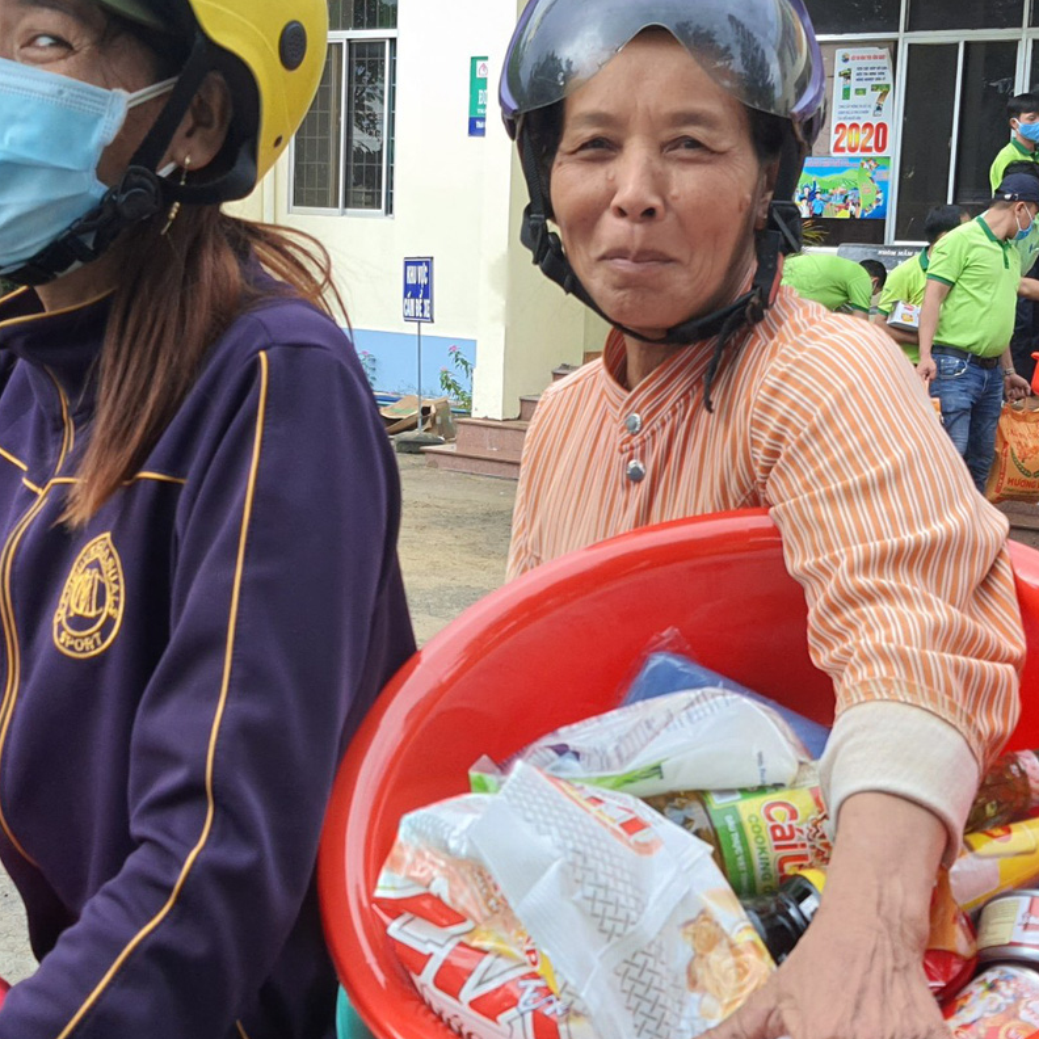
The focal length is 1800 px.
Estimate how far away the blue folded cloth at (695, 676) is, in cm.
161.1
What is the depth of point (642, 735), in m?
1.476
